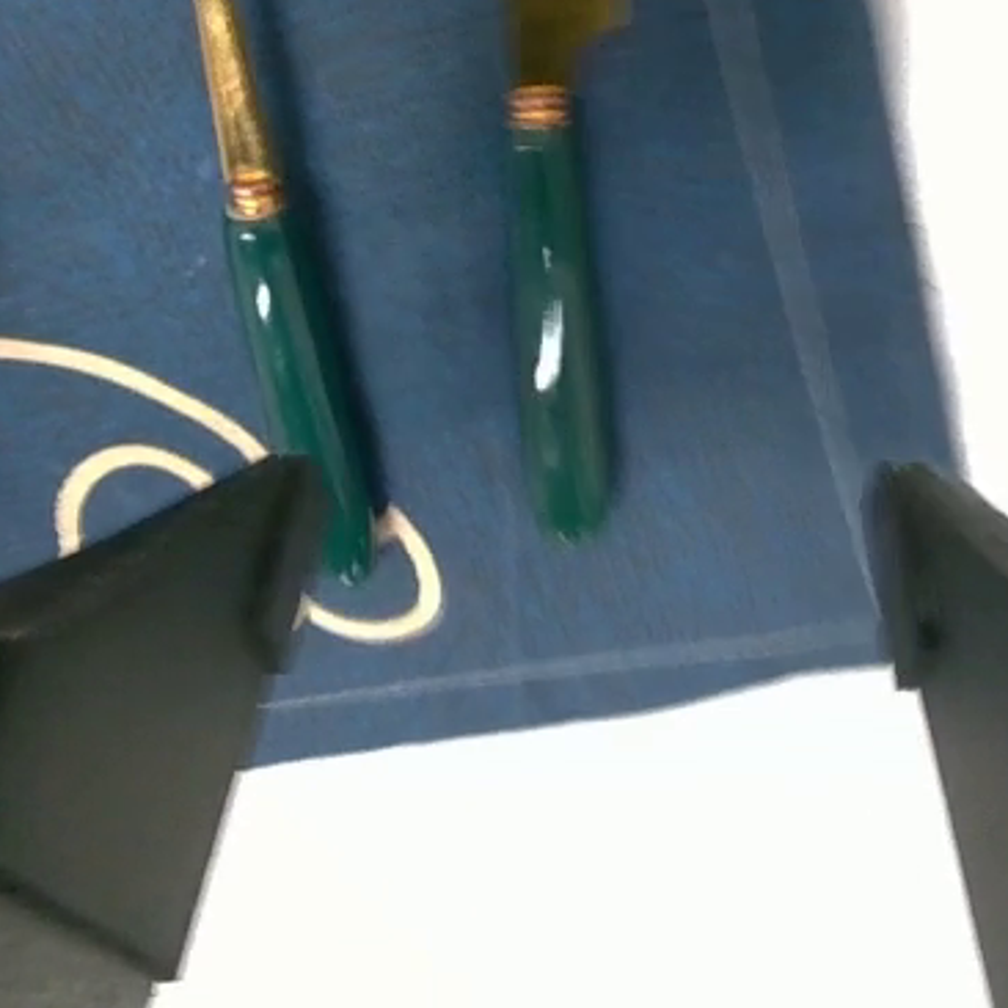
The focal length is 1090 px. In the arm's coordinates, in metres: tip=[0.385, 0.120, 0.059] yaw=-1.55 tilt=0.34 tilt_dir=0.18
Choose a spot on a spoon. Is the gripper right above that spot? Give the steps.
Spoon: at (252, 191)
Spot straight below the gripper: (613, 333)
Error right in the picture ≈ -0.055 m
Error up in the picture ≈ 0.028 m
Picture right, in the arm's axes = (cos(yaw), sin(yaw)) = (cos(-1.55), sin(-1.55)) = (0.021, -1.000)
Picture up, in the arm's axes = (-sin(yaw), cos(yaw)) = (1.000, 0.021)
Move = error right · picture right + error up · picture up = -0.055 · (0.021, -1.000) + 0.028 · (1.000, 0.021) = (0.027, 0.056) m
Goal = tip + move = (0.385, 0.120) + (0.027, 0.056) = (0.412, 0.176) m
Distance to move = √(0.027² + 0.056²) = 0.062 m
Lined up (within 0.02 m)? 0.062 ≥ 0.02, so no
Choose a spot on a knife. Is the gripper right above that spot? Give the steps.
Knife: at (554, 246)
Spot straight below the gripper: (613, 333)
Error right in the picture ≈ -0.009 m
Error up in the picture ≈ 0.018 m
Picture right, in the arm's axes = (cos(yaw), sin(yaw)) = (cos(-1.55), sin(-1.55)) = (0.021, -1.000)
Picture up, in the arm's axes = (-sin(yaw), cos(yaw)) = (1.000, 0.021)
Move = error right · picture right + error up · picture up = -0.009 · (0.021, -1.000) + 0.018 · (1.000, 0.021) = (0.018, 0.009) m
Goal = tip + move = (0.385, 0.120) + (0.018, 0.009) = (0.403, 0.129) m
Distance to move = √(0.018² + 0.009²) = 0.02012 m
Lined up (within 0.02 m)? 0.02012 ≥ 0.02, so no
